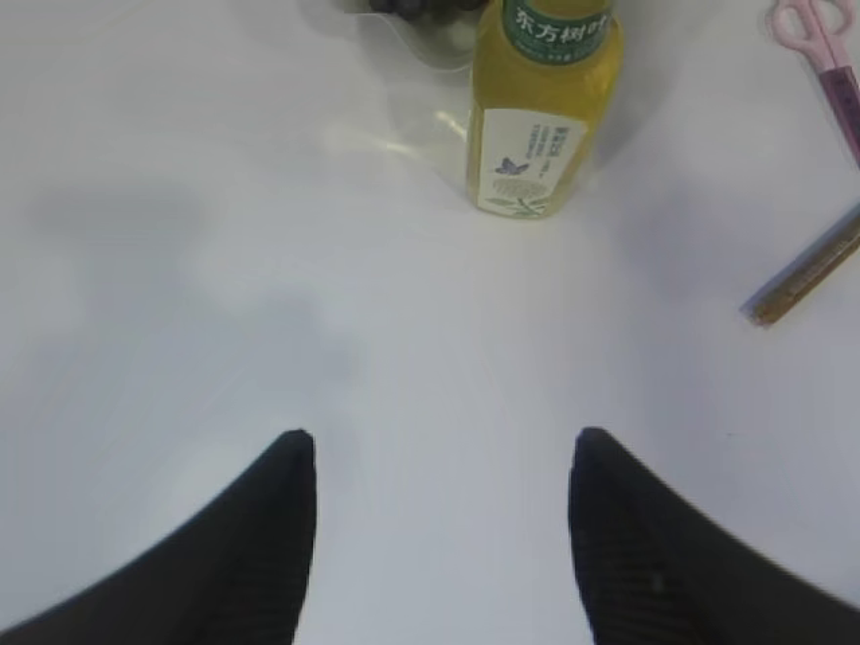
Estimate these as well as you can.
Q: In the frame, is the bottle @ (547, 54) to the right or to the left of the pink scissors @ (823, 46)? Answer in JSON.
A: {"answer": "left"}
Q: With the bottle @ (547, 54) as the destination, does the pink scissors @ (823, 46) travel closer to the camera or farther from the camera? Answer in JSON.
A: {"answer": "closer"}
